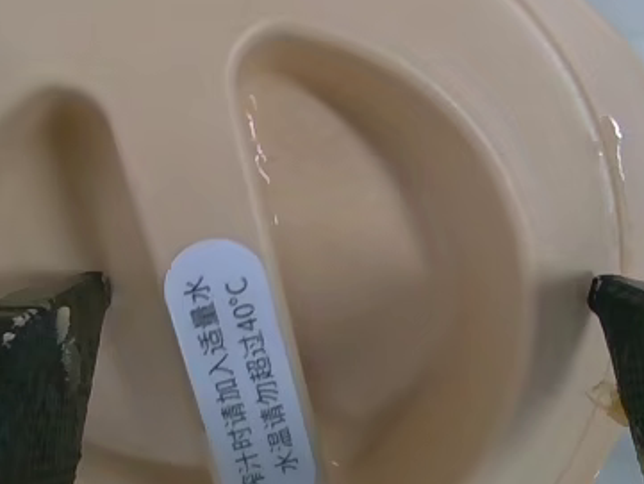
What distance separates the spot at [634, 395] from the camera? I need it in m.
Approximately 0.091 metres.
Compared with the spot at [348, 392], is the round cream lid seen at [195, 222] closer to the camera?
Yep.
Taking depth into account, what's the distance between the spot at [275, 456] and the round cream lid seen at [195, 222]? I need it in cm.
Around 3.2 centimetres.
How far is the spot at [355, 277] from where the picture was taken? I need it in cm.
That's 11.1 centimetres.
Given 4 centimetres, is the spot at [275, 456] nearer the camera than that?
Nope.
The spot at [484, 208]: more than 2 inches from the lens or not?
Yep.
